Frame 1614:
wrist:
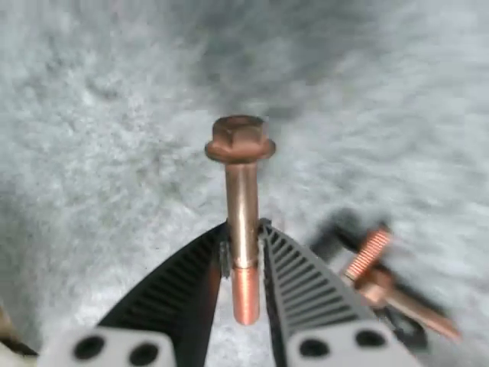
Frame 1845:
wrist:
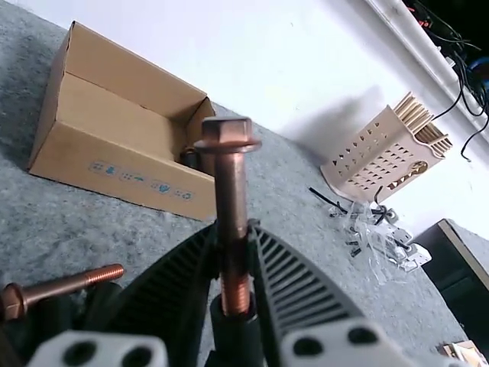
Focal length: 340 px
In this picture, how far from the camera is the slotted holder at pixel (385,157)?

approximately 63.1cm

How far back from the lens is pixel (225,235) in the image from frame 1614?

approximately 12.4cm

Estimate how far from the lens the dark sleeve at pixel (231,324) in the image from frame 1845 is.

approximately 13.2cm

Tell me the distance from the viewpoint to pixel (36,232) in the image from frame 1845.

approximately 21.3cm

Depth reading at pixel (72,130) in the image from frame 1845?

approximately 21.8cm

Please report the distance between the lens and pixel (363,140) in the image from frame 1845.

approximately 64.3cm

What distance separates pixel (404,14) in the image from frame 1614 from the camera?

approximately 12.2cm

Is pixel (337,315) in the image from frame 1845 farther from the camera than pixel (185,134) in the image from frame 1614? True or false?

false

